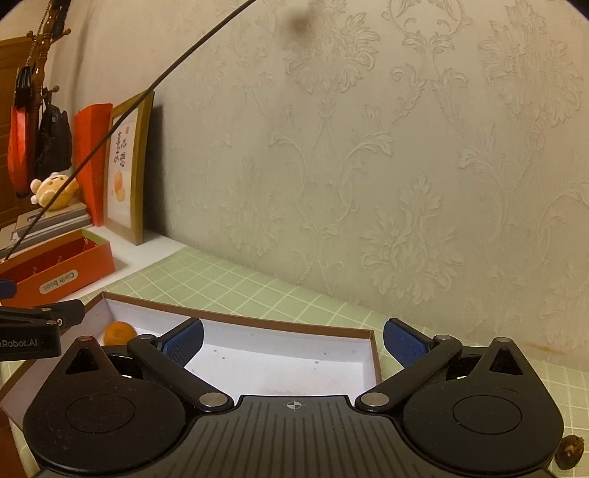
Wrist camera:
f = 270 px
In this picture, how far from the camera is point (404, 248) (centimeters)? 33.3 centimeters
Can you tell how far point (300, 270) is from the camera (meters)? 0.435 meters
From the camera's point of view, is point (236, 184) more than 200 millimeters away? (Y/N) Y
